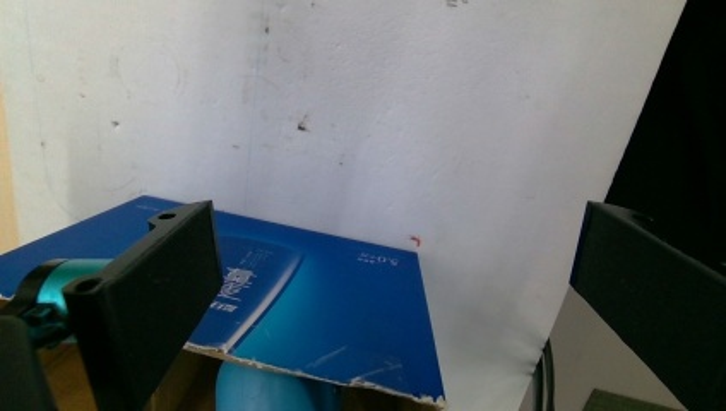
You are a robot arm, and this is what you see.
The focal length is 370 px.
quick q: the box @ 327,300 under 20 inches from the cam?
Yep.
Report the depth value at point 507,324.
About 13.6 inches.
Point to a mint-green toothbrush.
I don't see the mint-green toothbrush anywhere in the frame.
